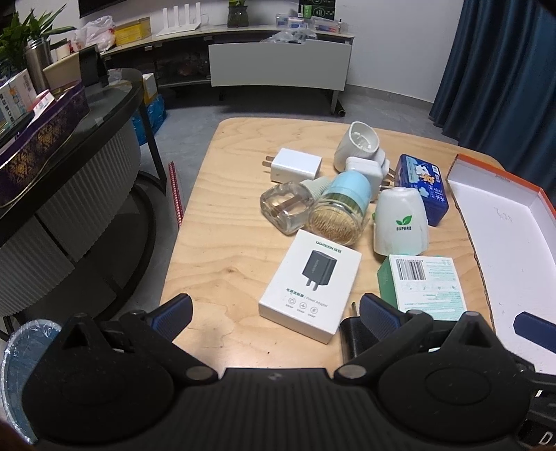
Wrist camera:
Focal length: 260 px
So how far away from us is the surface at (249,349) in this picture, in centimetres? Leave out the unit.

17.7

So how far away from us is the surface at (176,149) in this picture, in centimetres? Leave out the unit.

97.5

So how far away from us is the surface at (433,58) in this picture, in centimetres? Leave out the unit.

111.1

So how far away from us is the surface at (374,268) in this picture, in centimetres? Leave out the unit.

22.4

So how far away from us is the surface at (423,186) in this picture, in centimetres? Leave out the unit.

25.2

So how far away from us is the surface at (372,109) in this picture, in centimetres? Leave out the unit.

131.2

